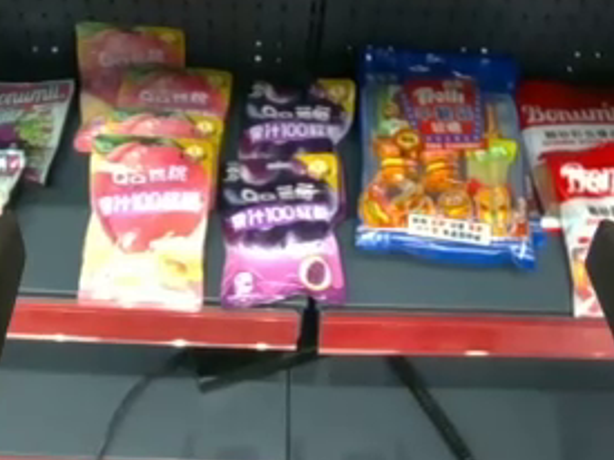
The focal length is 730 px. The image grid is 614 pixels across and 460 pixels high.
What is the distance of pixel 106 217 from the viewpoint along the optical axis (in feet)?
2.146

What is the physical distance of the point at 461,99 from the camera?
29.11 inches

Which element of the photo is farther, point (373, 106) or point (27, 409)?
point (27, 409)

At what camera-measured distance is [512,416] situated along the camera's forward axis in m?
1.015

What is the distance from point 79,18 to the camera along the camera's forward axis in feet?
2.434

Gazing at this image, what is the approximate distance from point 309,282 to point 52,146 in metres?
0.294

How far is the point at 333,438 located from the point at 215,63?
1.698ft

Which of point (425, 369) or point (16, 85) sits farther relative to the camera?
point (425, 369)

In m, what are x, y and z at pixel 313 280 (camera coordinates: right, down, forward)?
(0.004, 0.047, 0.642)

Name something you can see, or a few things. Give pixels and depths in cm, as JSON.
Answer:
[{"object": "packets", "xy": [277, 195], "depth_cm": 68.7}]

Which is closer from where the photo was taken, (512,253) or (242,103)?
(512,253)

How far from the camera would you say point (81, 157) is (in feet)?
2.354

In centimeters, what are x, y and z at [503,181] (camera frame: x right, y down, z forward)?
(18.1, -4.2, 69.5)

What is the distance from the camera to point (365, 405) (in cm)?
100.0

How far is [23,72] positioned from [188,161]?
26.5 cm

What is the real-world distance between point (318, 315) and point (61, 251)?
0.245 m

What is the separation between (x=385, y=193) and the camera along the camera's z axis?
2.210ft

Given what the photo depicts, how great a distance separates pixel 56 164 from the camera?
28.10 inches
